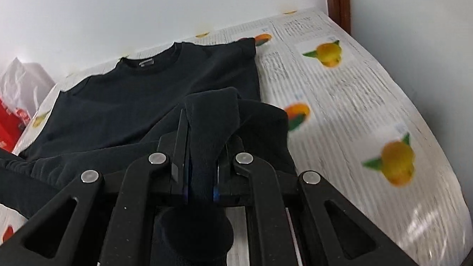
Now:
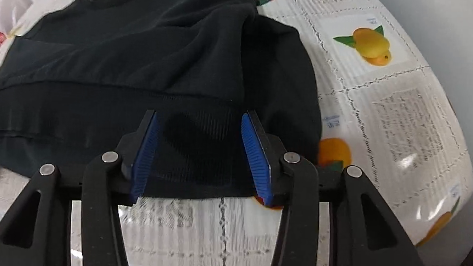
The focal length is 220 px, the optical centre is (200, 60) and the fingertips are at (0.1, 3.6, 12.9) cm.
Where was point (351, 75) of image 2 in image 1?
[373, 198]
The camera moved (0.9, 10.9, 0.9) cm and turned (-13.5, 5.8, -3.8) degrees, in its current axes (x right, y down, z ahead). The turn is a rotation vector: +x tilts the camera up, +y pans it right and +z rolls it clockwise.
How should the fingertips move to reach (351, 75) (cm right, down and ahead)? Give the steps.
In image 1: (373, 198)
Lens distortion: too large to triangulate
Estimated depth ≈ 18.1 cm
Right of the camera ≈ 15.1 cm
Down from the camera ≈ 1.5 cm
From the fingertips = (right, down, depth) − fingertips = (15.1, 1.5, 18.1) − (0.1, 3.6, 12.9) = (15.0, -2.1, 5.2) cm
If I closed now, would that point be between the fingertips? no
